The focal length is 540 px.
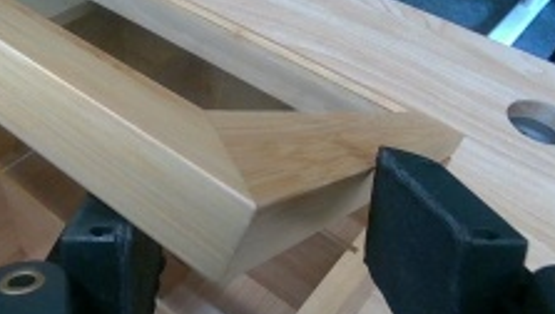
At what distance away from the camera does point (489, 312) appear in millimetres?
77

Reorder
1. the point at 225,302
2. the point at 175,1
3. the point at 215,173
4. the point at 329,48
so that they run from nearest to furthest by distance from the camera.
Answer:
the point at 215,173 → the point at 225,302 → the point at 175,1 → the point at 329,48

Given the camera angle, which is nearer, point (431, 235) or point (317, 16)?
point (431, 235)

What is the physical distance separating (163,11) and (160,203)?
0.885ft

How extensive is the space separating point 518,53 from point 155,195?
47.1cm

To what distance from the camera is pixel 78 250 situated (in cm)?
6.9

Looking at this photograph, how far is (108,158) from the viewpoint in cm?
8.1

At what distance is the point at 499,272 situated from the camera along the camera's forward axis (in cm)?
7.5

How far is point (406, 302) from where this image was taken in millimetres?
90

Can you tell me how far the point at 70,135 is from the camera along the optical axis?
3.27 inches

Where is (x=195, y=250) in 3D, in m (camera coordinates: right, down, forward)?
(-0.012, 0.014, 0.078)

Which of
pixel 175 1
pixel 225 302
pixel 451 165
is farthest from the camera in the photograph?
pixel 451 165

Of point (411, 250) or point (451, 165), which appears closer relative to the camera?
point (411, 250)

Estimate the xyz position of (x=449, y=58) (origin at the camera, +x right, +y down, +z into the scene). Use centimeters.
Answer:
(14.0, -8.1, 46.8)

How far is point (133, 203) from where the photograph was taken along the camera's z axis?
0.264 ft

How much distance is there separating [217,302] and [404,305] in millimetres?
193

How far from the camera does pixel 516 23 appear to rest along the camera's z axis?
65.28 inches

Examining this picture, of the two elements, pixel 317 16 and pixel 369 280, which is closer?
pixel 369 280

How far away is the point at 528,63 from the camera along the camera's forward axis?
1.563 ft

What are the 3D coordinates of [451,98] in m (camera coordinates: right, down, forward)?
(0.130, -0.044, 0.428)

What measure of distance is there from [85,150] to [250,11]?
1.372ft

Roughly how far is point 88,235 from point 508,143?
38.0 cm

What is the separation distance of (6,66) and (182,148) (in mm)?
36
